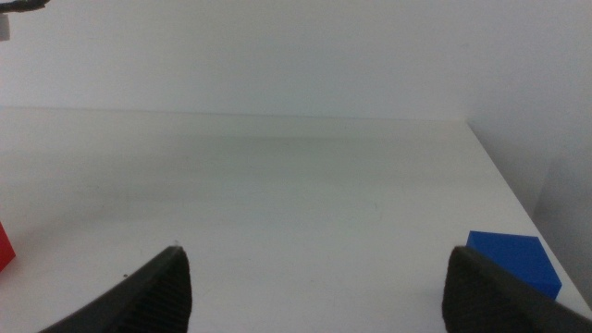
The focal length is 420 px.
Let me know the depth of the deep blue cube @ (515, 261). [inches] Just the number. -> 11.1
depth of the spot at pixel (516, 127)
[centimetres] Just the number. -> 62.8
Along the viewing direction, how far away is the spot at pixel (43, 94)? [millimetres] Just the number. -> 658
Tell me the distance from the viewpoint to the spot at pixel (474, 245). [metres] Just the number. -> 0.292
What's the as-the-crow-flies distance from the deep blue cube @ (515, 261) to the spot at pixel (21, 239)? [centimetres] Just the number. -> 41.0
